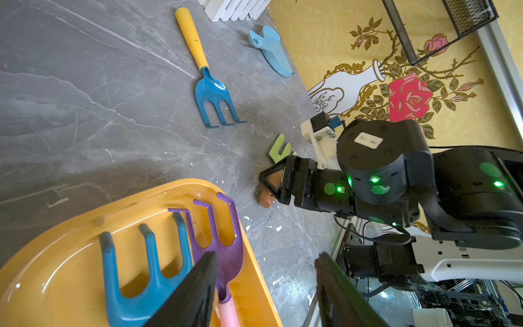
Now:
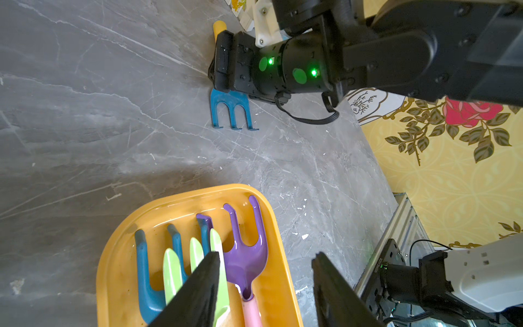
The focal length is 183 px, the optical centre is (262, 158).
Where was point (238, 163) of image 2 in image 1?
[210, 158]
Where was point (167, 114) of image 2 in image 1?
[124, 103]
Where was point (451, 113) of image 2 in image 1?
[393, 111]
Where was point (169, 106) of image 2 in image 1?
[127, 95]
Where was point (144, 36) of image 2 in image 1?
[91, 11]
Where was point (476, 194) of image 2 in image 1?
hidden
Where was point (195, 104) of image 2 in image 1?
[158, 94]
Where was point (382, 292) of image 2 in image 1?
[346, 271]
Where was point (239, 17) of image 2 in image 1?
[204, 5]
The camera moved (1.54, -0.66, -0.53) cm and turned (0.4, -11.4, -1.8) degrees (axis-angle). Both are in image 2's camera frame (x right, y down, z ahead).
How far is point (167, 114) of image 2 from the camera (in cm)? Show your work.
In image 1: (124, 103)
Lens distortion: small
Without the rotation = (124, 103) rotated by (-0.4, 11.4, 1.8) degrees = (176, 107)
Disparity in x = 176 − 167 = 9 px, too small to triangulate
Depth by eye ≈ 25.7 cm
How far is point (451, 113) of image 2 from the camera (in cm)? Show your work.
In image 1: (393, 111)
Lens distortion: small
Without the rotation = (393, 111) rotated by (-0.4, 11.4, 1.8) degrees = (460, 109)
Disparity in x = 460 − 451 = 9 px, too small to triangulate
Depth by eye ≈ 48.0 cm
